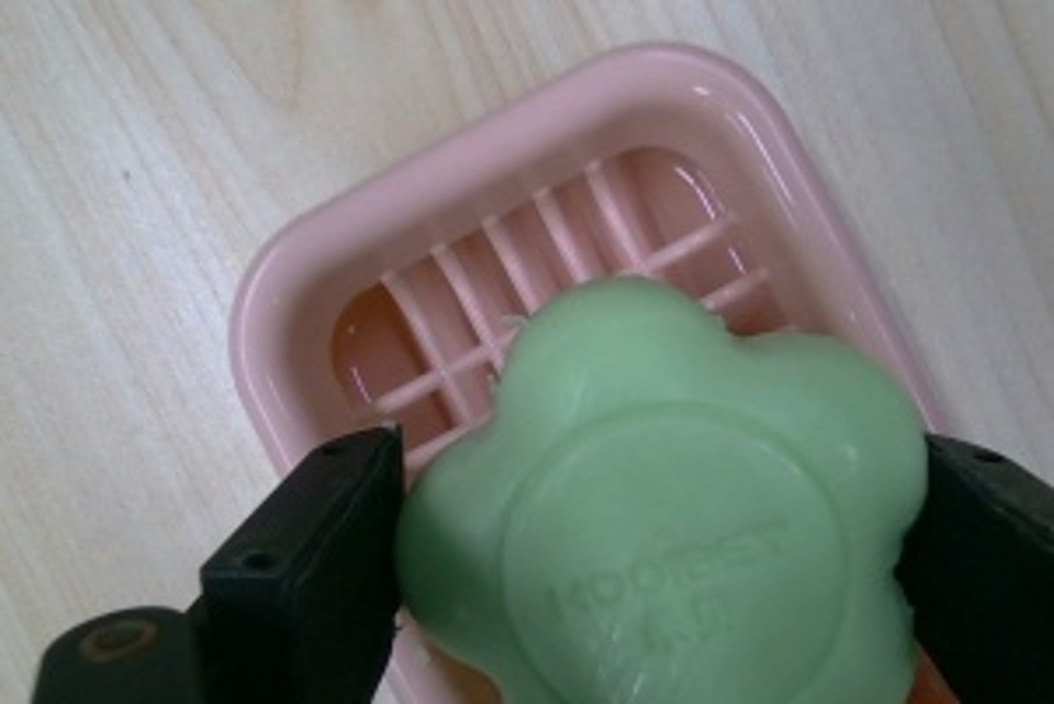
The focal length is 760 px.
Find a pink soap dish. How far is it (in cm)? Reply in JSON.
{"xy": [639, 173], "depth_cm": 11.4}
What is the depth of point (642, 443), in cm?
7.0
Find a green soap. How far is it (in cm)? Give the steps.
Location: (653, 530)
Opposite edges: (421, 481), (909, 634)
Span in pixels = √((909 - 421)² + (634 - 481)²) = 511 px
True span ≈ 5.0 cm
Depth = focal length · true span / span in pixels = 760 · 5.0 / 511 = 7.4 cm
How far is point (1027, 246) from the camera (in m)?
0.132
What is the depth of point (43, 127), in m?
0.139
